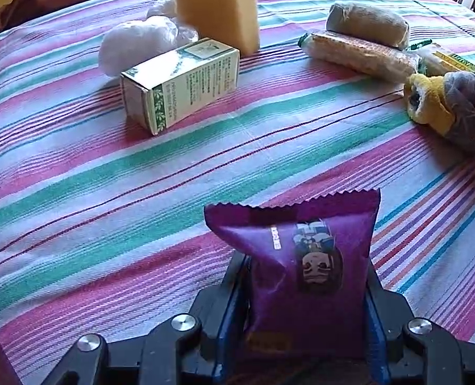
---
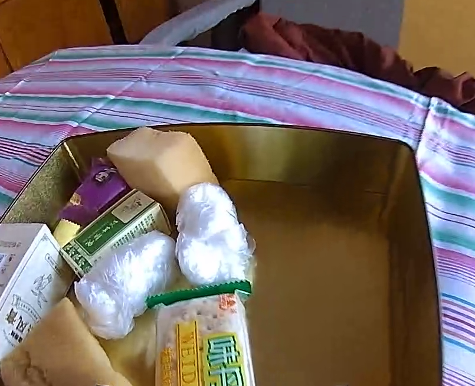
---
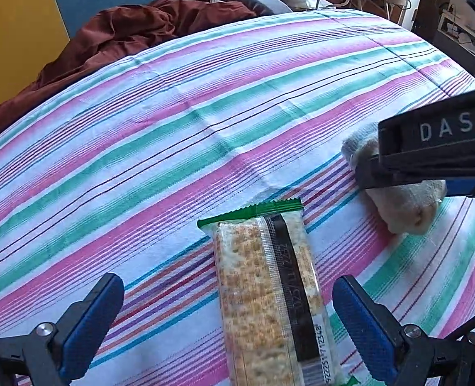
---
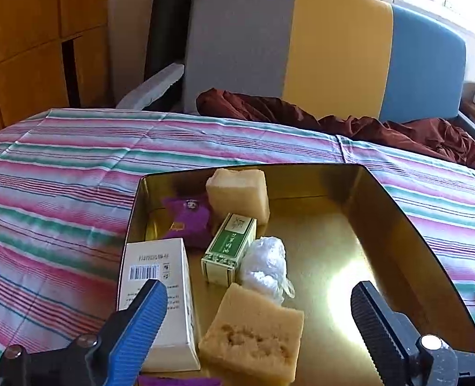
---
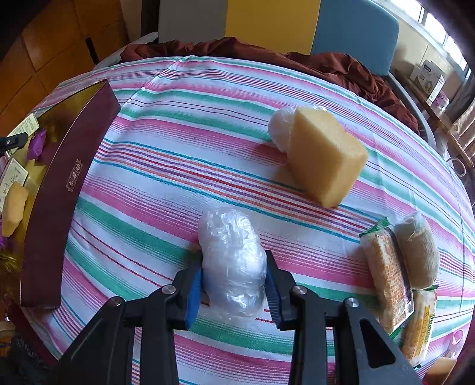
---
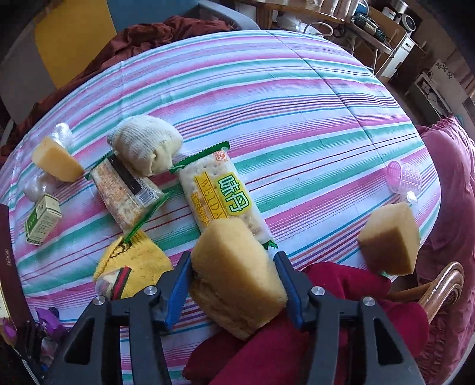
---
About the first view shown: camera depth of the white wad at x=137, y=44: 19.3 centimetres
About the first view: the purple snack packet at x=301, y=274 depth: 9.0 centimetres
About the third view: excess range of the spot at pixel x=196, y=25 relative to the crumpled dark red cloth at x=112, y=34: 7.9 centimetres
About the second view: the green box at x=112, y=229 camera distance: 22.7 centimetres
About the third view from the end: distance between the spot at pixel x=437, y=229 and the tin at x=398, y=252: 12.0 centimetres
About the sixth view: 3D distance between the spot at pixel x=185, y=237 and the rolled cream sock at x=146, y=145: 8.8 centimetres
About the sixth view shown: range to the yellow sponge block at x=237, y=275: 9.3 centimetres
